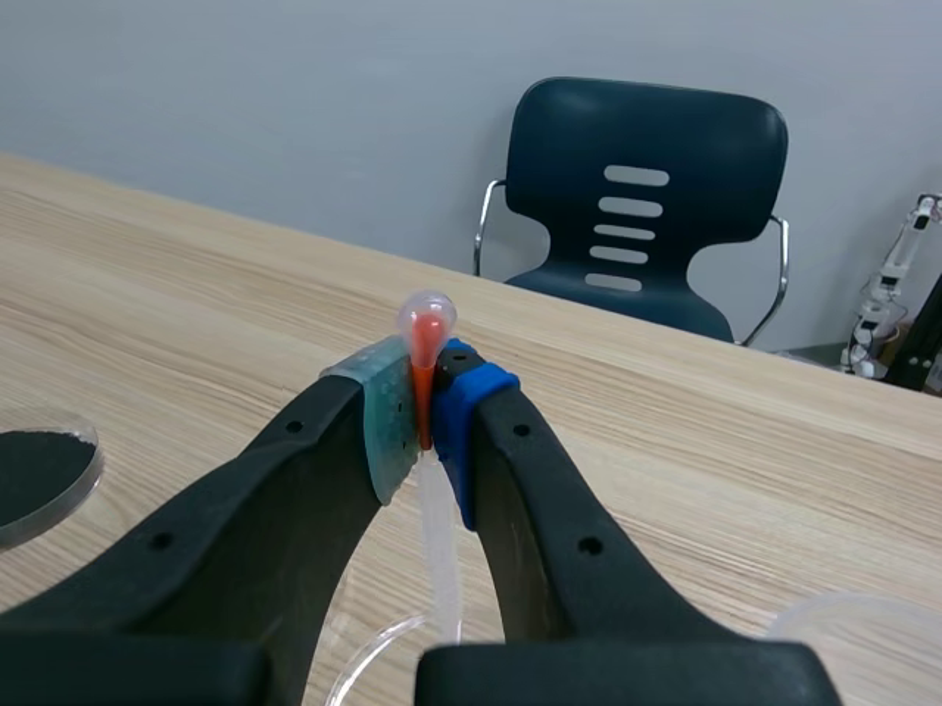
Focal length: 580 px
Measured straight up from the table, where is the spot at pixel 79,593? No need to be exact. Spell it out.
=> one hundred seventy-one millimetres
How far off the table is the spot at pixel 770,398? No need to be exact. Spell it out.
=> zero millimetres
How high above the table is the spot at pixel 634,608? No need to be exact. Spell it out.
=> one hundred seventy-three millimetres
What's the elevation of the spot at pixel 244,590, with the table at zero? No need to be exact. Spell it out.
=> one hundred sixty millimetres
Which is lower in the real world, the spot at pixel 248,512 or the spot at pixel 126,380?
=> the spot at pixel 126,380
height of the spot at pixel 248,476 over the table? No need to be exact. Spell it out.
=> one hundred sixty-eight millimetres
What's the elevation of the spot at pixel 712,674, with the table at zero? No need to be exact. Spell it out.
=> one hundred eighty-one millimetres
